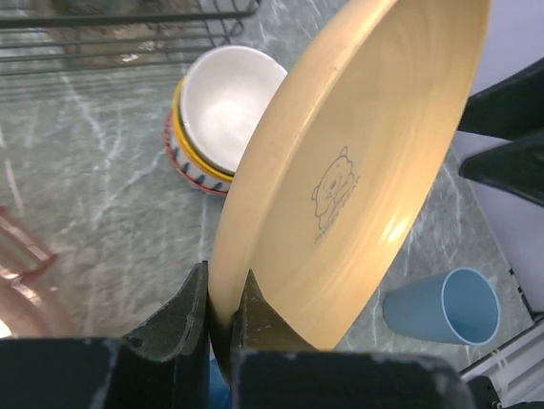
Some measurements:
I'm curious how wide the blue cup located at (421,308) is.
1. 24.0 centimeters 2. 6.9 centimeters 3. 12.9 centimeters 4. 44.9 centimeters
2.
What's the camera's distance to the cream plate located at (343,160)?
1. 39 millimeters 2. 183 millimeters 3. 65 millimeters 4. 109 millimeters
2.
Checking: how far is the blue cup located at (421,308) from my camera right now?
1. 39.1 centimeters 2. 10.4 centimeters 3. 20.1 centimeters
1.
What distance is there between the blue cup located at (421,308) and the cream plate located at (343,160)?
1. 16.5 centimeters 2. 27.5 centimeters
2.
